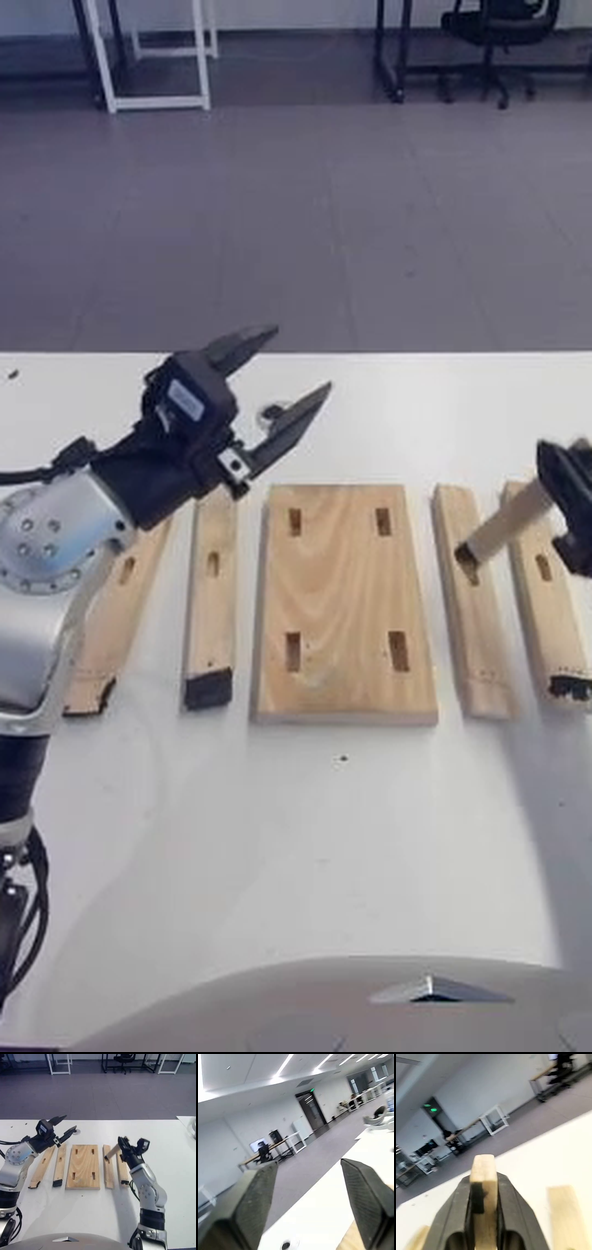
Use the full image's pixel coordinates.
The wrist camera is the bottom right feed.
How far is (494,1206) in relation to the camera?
0.064 m

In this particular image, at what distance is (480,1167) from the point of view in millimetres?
73

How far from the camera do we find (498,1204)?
0.064 metres

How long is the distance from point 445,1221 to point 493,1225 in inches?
1.04

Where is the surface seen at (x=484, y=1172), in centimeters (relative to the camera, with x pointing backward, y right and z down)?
(-6.8, -0.5, 1.2)

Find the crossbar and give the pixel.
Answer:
[483, 1177]

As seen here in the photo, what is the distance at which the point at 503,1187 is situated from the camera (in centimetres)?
7.1

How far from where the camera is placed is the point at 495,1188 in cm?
6.3

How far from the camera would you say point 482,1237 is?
0.223 feet

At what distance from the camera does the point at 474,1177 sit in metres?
0.065

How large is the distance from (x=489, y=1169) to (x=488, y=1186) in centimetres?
1.1

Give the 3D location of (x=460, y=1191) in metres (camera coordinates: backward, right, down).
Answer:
(-0.069, -0.019, 0.023)

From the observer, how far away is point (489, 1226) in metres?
0.066
